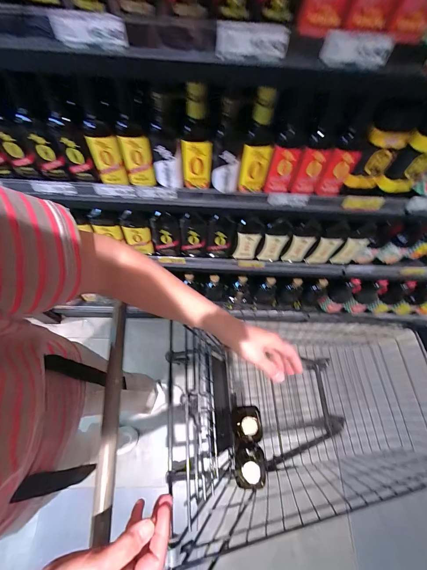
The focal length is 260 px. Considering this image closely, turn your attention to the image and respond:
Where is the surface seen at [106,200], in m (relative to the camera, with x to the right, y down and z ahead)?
(-0.258, -0.204, 0.641)

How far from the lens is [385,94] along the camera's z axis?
1.404 ft

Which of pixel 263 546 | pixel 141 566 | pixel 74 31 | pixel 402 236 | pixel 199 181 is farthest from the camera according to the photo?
pixel 263 546

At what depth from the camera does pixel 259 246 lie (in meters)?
0.826

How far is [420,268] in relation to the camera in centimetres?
89.9

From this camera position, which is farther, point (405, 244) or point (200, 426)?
point (200, 426)

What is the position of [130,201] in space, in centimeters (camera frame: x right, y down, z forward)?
(-20.2, -20.3, 64.1)

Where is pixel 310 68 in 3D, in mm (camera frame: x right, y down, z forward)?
(142, -315, 386)

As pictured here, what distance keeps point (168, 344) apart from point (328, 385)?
0.665 meters

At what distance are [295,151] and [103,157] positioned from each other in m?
0.398

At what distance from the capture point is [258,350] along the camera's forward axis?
41.5 cm

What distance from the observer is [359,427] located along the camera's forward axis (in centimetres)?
78.4

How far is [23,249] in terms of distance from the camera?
0.713 feet

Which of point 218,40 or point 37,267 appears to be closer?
point 37,267

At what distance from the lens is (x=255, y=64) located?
15.32 inches

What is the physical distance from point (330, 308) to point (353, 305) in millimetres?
93

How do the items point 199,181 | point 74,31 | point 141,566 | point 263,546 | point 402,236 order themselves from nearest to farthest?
point 141,566 → point 74,31 → point 199,181 → point 402,236 → point 263,546

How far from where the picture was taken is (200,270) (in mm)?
936

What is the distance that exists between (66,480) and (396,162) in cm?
84.7

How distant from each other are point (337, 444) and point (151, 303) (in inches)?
29.28

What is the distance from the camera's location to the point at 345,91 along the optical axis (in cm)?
42.8

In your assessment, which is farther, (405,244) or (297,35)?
(405,244)

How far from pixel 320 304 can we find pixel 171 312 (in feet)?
2.974
